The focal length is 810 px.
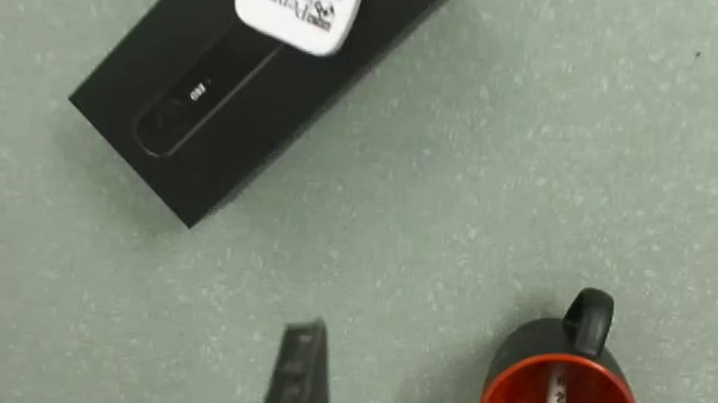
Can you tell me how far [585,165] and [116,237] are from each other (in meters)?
0.322

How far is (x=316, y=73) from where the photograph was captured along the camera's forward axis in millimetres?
446

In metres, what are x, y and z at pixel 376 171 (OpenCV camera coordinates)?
(0.011, -0.019, 0.525)

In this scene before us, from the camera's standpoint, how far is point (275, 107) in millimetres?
454

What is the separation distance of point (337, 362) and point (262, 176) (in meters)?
0.139

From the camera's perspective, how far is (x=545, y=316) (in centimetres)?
52.1

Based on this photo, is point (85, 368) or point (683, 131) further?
point (85, 368)

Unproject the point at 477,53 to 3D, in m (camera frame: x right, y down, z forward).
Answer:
(0.072, -0.089, 0.497)

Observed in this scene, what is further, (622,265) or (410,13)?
(622,265)

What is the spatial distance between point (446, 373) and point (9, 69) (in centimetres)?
36.2

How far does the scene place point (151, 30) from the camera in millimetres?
458

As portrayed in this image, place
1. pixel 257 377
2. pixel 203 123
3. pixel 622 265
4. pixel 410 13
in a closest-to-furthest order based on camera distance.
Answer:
pixel 410 13 < pixel 203 123 < pixel 622 265 < pixel 257 377

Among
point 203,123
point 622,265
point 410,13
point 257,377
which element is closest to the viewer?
point 410,13

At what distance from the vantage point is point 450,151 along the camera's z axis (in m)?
0.513

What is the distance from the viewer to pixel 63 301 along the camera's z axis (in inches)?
23.31

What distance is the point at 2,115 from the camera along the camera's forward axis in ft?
1.876

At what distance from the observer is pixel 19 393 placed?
2.021ft

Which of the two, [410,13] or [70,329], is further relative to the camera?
[70,329]

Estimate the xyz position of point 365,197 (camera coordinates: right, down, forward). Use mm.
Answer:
(4, -3, 530)

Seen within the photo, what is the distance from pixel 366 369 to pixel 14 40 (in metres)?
0.325

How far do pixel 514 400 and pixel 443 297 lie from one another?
8.1cm

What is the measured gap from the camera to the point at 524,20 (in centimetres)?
48.7

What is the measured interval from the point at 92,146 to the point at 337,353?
0.722 feet
